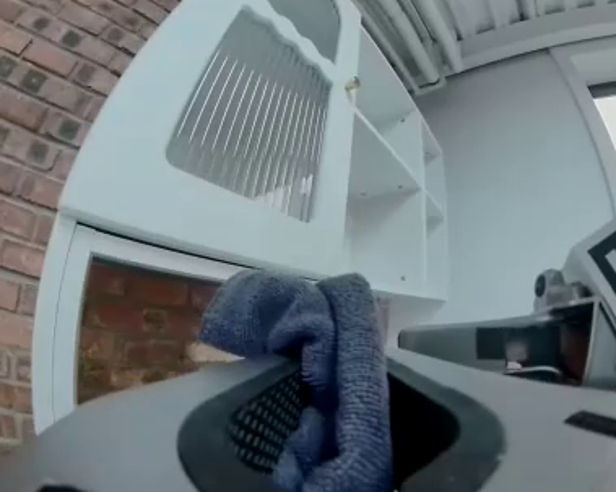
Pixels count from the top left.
(1) Estimate the camera's range to the spot at pixel (425,106).
A. 110 in
B. 53 in
C. 472 in
D. 228 in
Solution: B
(2) Need the camera-distance difference: the spot at pixel (238,122) minus the spot at pixel (347,439).
A. 11 in
B. 7 in
Solution: B
(3) What distance separates the spot at pixel (241,244) from the camera?
A. 29 in
B. 16 in
C. 9 in
Solution: C
